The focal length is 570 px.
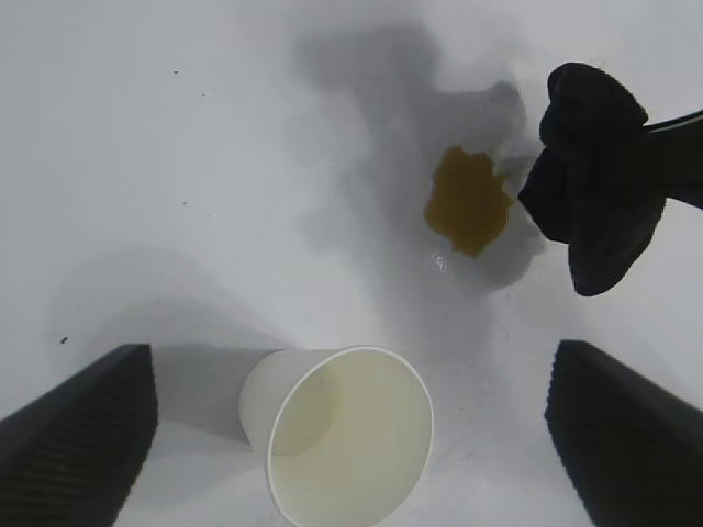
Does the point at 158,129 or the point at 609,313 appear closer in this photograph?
the point at 158,129

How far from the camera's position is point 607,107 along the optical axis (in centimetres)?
26.7

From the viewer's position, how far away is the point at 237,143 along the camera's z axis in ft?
0.905

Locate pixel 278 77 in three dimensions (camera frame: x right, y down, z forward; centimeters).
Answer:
(-4.1, -8.6, 28.8)

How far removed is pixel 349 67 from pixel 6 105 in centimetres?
16.2

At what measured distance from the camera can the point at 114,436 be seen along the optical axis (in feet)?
0.342

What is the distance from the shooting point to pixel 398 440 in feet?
0.778

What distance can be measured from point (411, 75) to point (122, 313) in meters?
0.199

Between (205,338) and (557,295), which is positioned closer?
(205,338)

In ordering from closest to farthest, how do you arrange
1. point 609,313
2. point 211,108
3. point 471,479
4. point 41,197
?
1. point 41,197
2. point 211,108
3. point 471,479
4. point 609,313

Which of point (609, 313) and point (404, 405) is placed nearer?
point (404, 405)

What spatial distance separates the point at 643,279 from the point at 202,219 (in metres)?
0.301

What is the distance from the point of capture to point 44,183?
237 millimetres

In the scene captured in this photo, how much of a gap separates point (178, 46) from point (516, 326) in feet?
0.797

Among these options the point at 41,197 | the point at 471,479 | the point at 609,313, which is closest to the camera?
the point at 41,197

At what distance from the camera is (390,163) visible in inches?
12.37

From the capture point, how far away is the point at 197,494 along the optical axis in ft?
0.842

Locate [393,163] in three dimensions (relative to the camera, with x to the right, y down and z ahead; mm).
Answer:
(19, -47, 315)

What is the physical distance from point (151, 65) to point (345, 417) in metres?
0.188

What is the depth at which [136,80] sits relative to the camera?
257 mm

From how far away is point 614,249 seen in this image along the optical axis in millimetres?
279

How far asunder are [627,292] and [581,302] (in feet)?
0.140

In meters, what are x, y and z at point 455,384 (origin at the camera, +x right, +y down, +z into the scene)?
(0.055, 0.078, 0.325)
